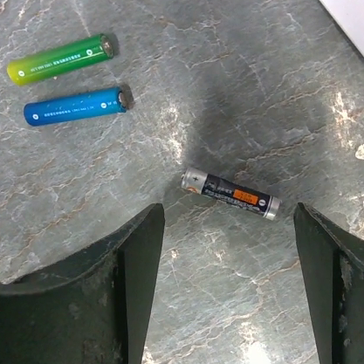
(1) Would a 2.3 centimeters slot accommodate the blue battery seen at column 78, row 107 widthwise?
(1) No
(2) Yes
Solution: (2) Yes
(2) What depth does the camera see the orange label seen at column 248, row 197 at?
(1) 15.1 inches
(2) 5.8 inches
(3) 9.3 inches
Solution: (2) 5.8 inches
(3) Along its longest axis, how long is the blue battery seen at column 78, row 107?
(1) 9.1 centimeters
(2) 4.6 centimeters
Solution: (2) 4.6 centimeters
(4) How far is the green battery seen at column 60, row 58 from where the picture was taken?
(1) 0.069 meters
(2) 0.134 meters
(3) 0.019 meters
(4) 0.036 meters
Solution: (2) 0.134 meters
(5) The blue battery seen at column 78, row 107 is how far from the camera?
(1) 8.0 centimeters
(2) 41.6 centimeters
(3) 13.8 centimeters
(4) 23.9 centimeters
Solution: (3) 13.8 centimeters
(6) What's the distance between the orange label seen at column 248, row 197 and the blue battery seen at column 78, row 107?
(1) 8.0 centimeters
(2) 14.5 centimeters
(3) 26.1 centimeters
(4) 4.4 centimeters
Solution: (1) 8.0 centimeters
